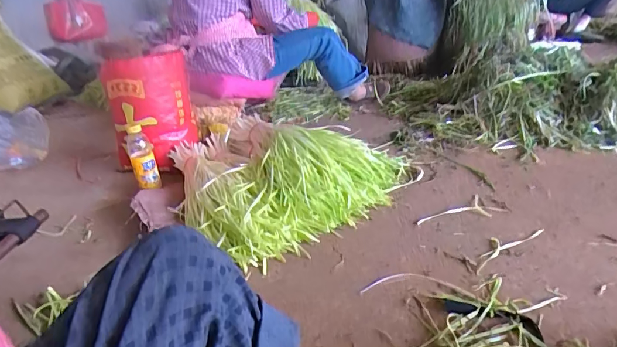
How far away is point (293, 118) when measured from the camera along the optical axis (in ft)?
5.963

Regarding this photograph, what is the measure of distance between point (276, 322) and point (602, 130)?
4.762 feet

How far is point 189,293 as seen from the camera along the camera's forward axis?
0.392 m

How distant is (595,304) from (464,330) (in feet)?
0.868

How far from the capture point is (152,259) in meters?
0.387

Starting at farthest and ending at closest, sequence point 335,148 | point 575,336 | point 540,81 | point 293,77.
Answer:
point 293,77 → point 540,81 → point 335,148 → point 575,336

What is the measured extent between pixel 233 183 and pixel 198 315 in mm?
782

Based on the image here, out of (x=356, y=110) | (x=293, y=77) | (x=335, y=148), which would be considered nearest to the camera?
(x=335, y=148)

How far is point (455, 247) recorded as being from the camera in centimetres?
98.3

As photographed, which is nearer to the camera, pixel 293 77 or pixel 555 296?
pixel 555 296

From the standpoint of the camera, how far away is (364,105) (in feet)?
6.325

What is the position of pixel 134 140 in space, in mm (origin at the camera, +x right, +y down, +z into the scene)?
(-529, -99, 1291)

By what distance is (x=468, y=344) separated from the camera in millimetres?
737

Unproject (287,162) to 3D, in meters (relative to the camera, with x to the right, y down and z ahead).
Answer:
(-0.061, -0.033, 1.213)

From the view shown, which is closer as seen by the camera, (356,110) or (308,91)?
(356,110)

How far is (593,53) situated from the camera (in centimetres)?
223.4

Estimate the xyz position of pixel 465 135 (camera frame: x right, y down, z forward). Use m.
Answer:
(0.557, -0.134, 1.513)

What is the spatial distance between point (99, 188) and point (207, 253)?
1147 millimetres

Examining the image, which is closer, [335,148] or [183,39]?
[335,148]

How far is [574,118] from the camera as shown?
4.825 feet

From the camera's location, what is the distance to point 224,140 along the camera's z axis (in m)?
1.422

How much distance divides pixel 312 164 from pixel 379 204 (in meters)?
0.210

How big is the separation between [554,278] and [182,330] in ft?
2.606
